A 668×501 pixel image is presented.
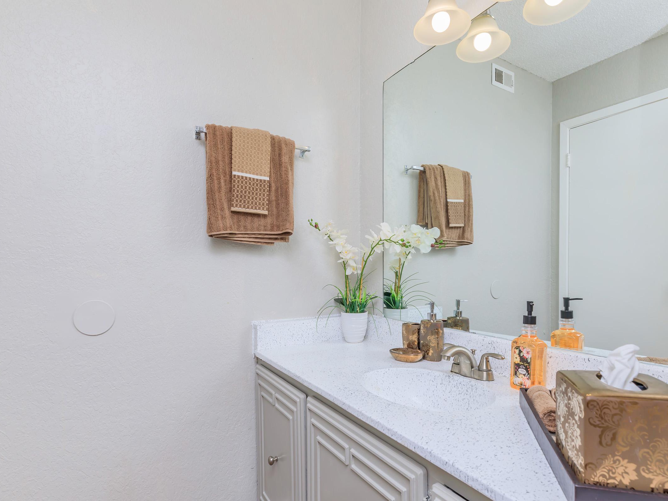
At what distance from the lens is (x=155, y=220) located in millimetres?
1344

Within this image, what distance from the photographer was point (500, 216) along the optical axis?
3.96ft

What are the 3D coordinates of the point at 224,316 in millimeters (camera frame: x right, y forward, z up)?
(-413, 1465, -250)

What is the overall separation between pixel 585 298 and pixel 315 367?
0.78 meters

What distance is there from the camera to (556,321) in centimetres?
102

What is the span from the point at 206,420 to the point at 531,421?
3.71ft

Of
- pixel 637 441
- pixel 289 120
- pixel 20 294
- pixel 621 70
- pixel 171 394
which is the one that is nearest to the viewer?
pixel 637 441

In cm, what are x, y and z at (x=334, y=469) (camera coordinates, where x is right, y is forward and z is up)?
(0, 97, -55)

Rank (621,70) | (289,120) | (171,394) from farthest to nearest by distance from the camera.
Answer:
(289,120), (171,394), (621,70)

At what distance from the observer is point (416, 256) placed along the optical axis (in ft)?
4.96

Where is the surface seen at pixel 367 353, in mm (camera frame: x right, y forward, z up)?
(125, 1409, -377)

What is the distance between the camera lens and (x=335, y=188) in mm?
1726

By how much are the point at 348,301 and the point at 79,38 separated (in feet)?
4.26

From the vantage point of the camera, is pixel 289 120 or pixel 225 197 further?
pixel 289 120

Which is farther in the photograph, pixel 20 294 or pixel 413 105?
pixel 413 105

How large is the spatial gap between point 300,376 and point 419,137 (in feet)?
3.25

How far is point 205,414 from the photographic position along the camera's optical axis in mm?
1427

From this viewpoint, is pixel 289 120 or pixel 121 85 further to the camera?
pixel 289 120

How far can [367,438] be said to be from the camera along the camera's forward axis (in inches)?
33.3

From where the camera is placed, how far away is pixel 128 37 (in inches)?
51.7

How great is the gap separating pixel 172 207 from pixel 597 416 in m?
1.32

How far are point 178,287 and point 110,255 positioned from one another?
0.24m

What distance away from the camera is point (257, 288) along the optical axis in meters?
1.53
